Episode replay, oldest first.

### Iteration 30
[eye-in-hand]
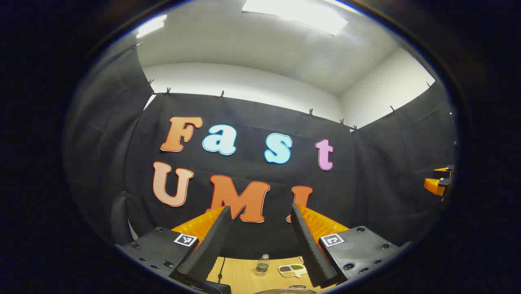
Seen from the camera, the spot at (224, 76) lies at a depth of 158.9 cm.
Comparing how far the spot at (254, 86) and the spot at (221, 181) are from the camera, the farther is the spot at (254, 86).

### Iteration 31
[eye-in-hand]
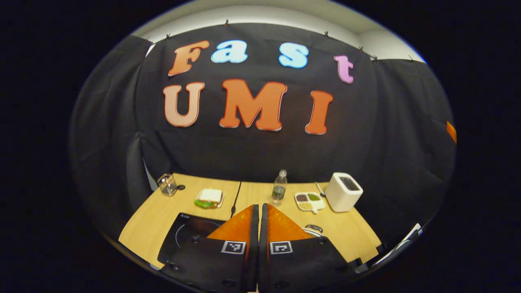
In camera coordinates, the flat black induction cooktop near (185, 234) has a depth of 27.7 cm.
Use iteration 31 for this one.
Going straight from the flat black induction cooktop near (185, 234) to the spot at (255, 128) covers 62.2 cm.
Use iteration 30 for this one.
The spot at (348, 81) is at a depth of 150.4 cm.
